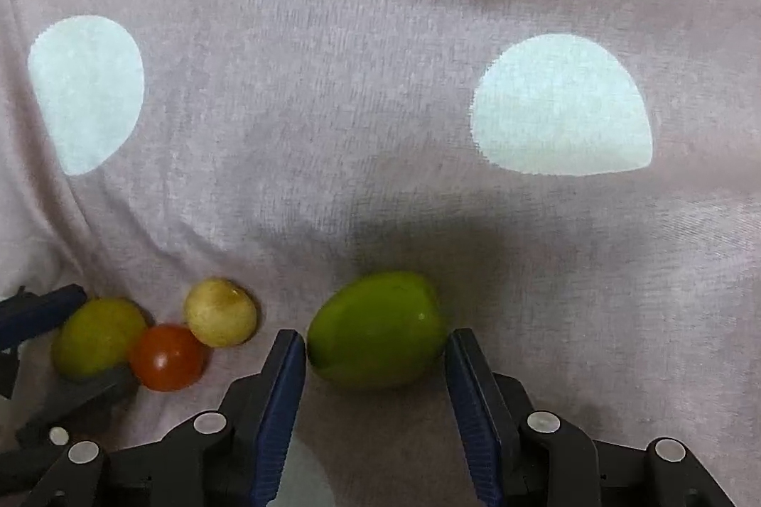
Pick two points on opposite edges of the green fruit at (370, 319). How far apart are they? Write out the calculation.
Physical size ≈ 3.1 cm
Endpoints: (358, 280), (391, 387)
Apparent size = √((391 − 358)² + (387 − 280)²) = 112 px
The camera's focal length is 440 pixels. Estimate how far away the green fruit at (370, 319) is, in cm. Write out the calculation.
Depth = focal length × physical size ÷ apparent size = 440 × 3.1 ÷ 112 = 12.2 cm
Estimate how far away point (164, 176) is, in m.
0.15
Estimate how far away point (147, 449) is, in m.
0.07
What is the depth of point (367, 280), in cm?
12.2
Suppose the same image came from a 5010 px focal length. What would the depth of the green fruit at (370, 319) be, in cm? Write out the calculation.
Depth = focal length × physical size ÷ apparent size = 5010 × 3.1 ÷ 112 = 138.7 cm
